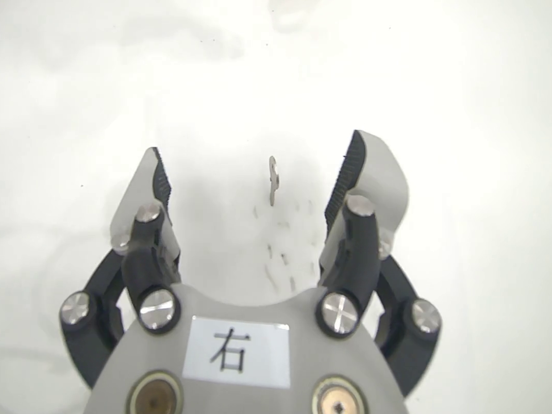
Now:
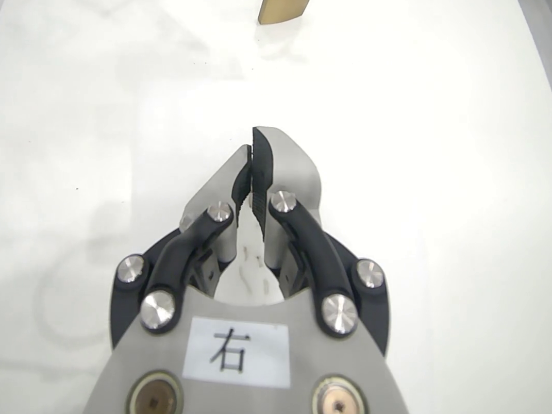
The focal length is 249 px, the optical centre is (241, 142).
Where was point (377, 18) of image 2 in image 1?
out of view
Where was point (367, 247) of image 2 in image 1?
[401, 242]
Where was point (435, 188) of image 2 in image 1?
[477, 173]
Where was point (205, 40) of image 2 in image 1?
[212, 15]
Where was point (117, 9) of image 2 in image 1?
out of view
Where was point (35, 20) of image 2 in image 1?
[25, 6]
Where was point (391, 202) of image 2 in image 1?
[428, 191]
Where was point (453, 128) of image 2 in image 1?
[496, 104]
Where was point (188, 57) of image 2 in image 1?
[193, 35]
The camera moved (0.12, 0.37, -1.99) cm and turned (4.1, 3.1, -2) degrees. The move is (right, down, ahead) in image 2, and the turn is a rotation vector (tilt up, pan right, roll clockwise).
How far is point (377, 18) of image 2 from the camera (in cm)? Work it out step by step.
Same point in image 1: out of view, so can't triangulate
Depth by eye ≈ 24.7 cm
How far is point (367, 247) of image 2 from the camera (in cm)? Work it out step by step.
Same point in image 1: (401, 242)
Lens distortion: small
Corrected for the turn = (401, 242) rotated by (-4.1, -3.1, 2) degrees = (383, 265)
Disparity in y = 265 - 247 = 18 px
Pixels from centre = 265 - 142 = 123 px
Depth = (focal length * move down - pixels from centre * move ahead) / disparity = (249 * 0.37 - 123 * (-1.99)) / 18 = (92.13 - (-244.77)) / 18 = 336.9 / 18 = 18.7 cm
